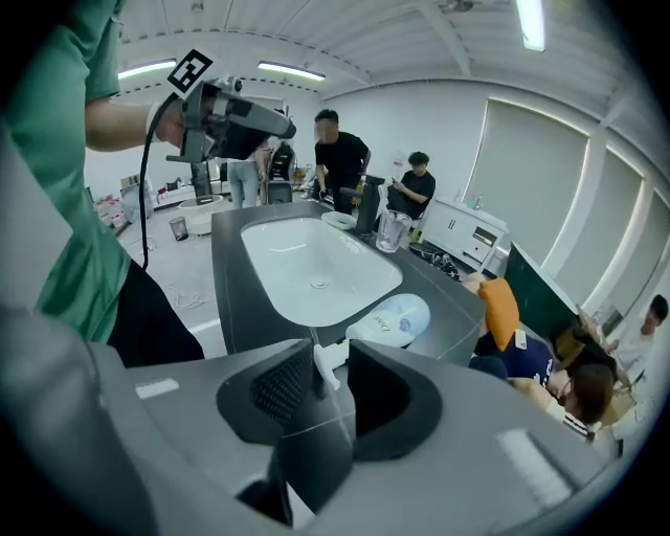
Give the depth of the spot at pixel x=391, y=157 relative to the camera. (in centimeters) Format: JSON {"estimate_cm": 242.2}
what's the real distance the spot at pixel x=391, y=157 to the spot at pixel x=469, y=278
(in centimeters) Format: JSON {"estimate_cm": 249.8}
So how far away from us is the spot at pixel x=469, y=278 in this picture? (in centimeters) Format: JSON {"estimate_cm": 87.5}
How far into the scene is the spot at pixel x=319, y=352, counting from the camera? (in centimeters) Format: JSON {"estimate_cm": 16.7}
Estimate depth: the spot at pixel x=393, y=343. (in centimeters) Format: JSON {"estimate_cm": 17.7}
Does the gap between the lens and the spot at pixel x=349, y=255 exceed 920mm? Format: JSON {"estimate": false}
